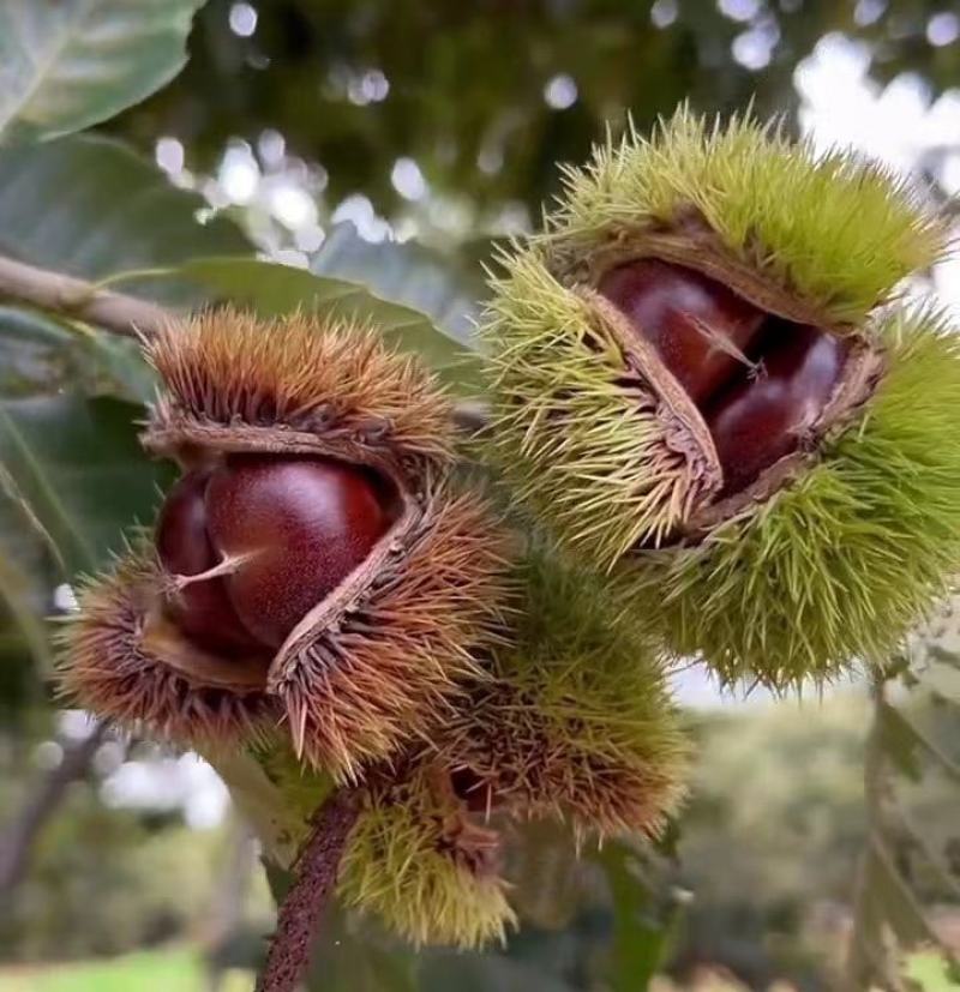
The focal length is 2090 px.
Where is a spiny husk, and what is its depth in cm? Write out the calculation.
Location: (407, 572)
Edge pixels: (263, 320), (432, 723)
Size in the image = √((432 - 263)² + (723 - 320)²) = 437 px
Real size ≈ 6.3 cm
Depth = focal length · real size / size in the image = 2090 · 6.3 / 437 = 30.1 cm
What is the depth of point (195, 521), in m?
0.304
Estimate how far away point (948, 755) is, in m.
0.430
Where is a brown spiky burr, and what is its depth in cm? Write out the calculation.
Location: (298, 543)
Edge pixels: (294, 317), (312, 763)
Size in the image = √((312 - 294)² + (763 - 317)²) = 446 px
Real size ≈ 6.5 cm
Depth = focal length · real size / size in the image = 2090 · 6.5 / 446 = 30.5 cm
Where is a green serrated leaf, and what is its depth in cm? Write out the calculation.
Location: (336, 304)
Edge pixels: (187, 263), (478, 364)
Size in the image = √((478 - 187)² + (364 - 263)²) = 308 px
Real size ≈ 5.2 cm
Depth = focal length · real size / size in the image = 2090 · 5.2 / 308 = 35.3 cm
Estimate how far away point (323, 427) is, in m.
0.303
